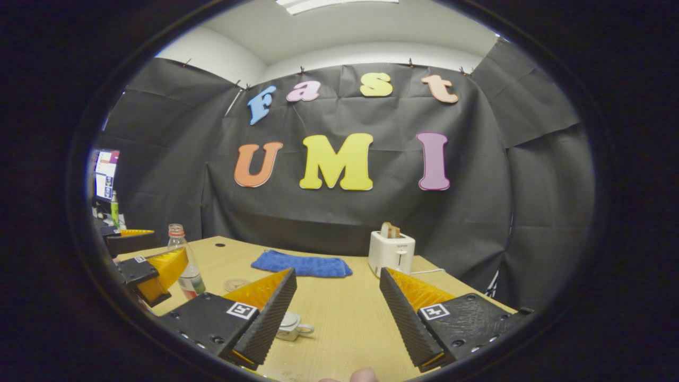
the point at (348,142) z distance from camera - 807 mm
the point at (301,180)/the point at (209,262) closer to camera - the point at (209,262)
the point at (357,222) distance from viewpoint - 749 mm
the point at (209,262)–the point at (357,222) distance - 664 mm
the point at (338,168) or the point at (443,201) farther away - the point at (338,168)
